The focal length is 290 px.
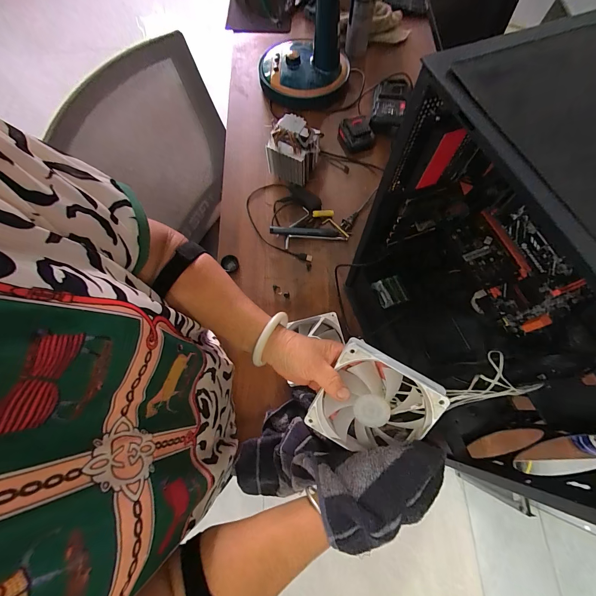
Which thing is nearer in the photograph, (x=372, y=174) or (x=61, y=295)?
(x=61, y=295)

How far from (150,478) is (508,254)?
47.4 cm

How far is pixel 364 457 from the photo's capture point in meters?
0.320

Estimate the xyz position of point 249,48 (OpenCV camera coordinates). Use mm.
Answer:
(-142, -732, 864)

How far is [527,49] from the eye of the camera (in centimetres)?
21.9

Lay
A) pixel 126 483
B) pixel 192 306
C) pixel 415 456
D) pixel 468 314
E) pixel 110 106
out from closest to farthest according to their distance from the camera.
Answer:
pixel 126 483, pixel 415 456, pixel 192 306, pixel 468 314, pixel 110 106

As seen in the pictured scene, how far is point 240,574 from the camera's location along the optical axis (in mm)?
281

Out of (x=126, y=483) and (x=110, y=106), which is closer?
(x=126, y=483)

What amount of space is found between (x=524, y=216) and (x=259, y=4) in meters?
0.662

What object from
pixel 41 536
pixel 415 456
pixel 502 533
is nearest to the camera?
pixel 41 536

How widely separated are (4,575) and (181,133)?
87.6 centimetres

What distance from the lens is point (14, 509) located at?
0.510ft

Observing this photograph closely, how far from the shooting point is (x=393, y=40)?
896mm

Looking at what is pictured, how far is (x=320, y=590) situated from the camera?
45.47 inches

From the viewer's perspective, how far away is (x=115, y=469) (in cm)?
20.5

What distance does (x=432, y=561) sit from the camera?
111.1cm

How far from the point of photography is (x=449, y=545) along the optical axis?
111.1 centimetres

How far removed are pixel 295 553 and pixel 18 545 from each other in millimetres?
239

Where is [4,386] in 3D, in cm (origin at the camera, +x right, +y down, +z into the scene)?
(-15.8, 4.8, 15.9)

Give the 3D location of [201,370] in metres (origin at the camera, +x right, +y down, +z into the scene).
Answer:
(-0.114, 0.086, 0.346)

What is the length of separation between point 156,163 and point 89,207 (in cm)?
62.3

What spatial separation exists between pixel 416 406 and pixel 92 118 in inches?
32.65

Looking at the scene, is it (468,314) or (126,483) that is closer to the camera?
(126,483)
